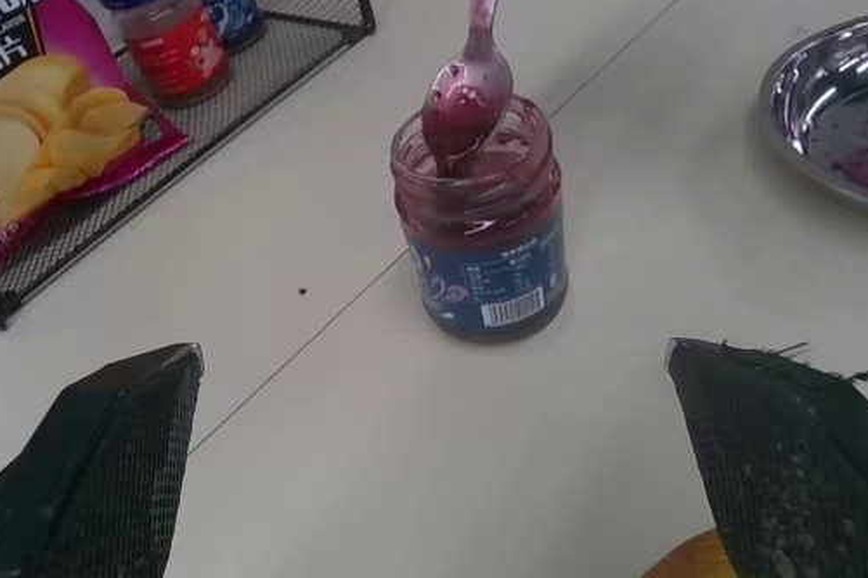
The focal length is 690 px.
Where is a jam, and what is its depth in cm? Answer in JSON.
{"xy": [482, 227], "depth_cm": 21.9}
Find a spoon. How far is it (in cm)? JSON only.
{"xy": [468, 101], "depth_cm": 20.9}
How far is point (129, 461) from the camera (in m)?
0.074
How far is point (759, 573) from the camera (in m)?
0.079
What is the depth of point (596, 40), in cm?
39.4
